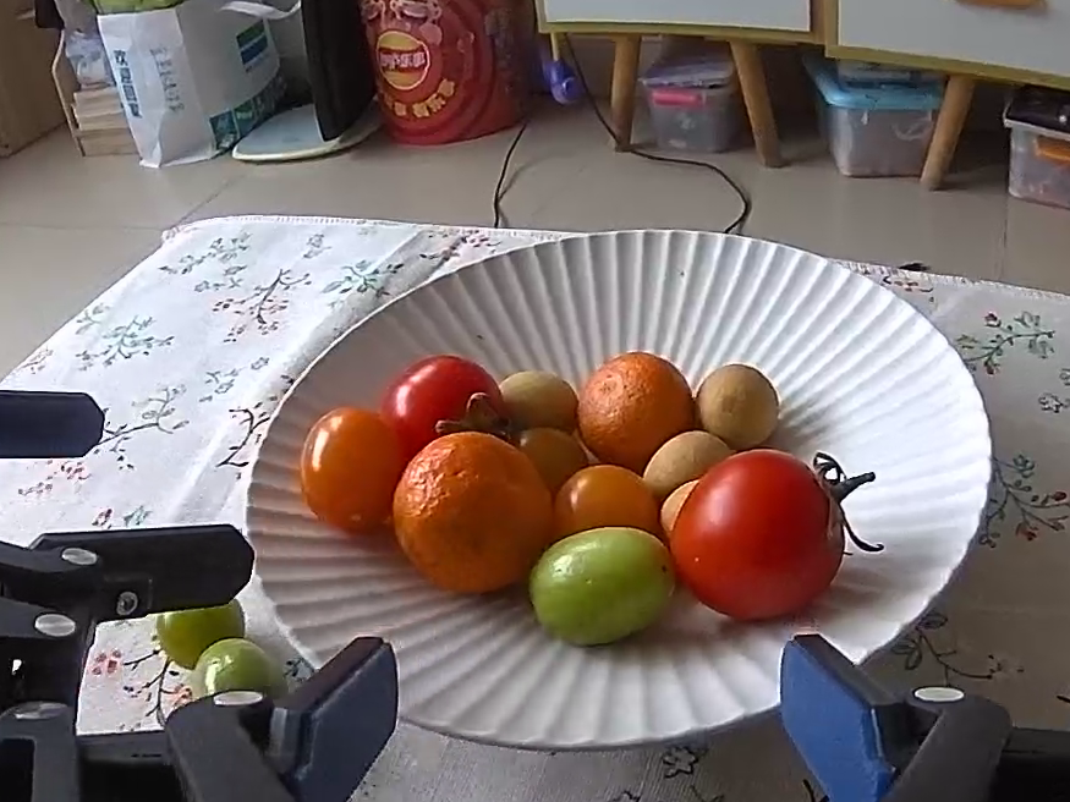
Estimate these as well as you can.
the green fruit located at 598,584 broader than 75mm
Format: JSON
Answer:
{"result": false}
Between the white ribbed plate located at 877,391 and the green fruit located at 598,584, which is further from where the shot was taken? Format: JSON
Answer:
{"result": "white ribbed plate"}
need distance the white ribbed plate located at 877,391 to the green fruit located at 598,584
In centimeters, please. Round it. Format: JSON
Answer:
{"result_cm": 11}
